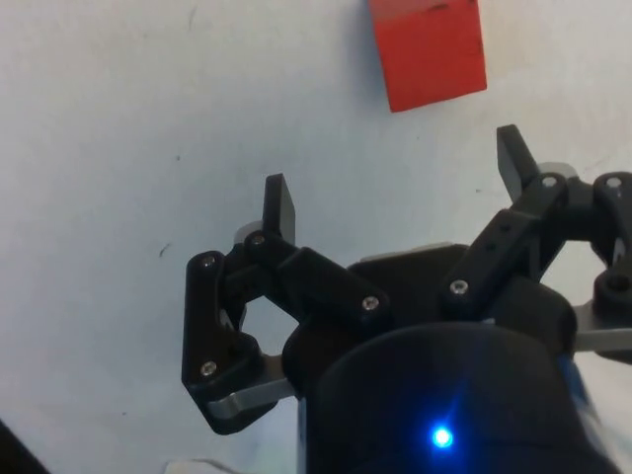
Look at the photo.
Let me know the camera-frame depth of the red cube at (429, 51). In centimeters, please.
about 28.6 cm
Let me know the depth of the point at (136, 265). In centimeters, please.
about 44.6 cm
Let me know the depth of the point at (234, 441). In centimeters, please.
about 60.2 cm
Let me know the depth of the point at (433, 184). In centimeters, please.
about 39.6 cm
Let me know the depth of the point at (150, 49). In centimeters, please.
about 33.9 cm
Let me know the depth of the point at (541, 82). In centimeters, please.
about 35.0 cm
